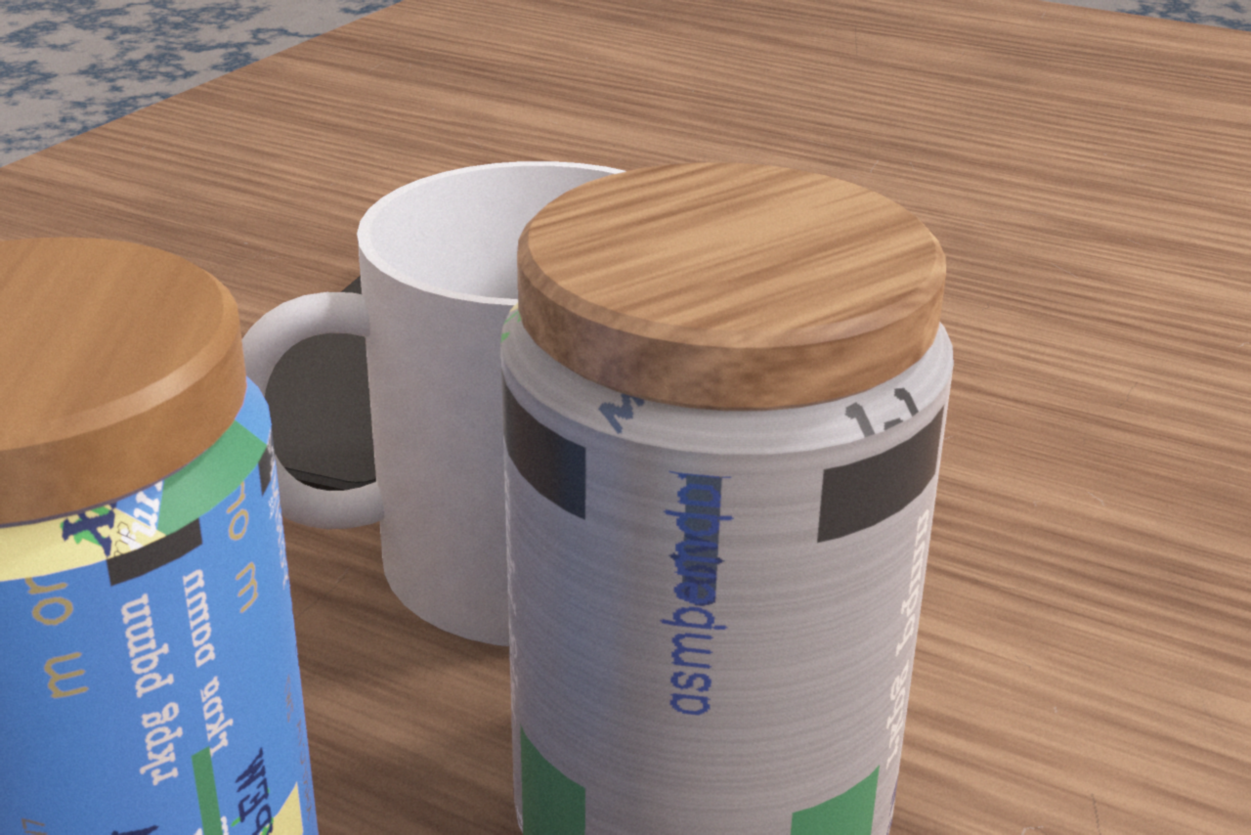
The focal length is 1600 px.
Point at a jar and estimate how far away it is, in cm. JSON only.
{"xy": [718, 501], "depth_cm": 26.6}
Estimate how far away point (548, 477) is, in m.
0.281
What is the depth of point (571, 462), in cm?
27.4
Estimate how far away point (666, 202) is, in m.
0.300
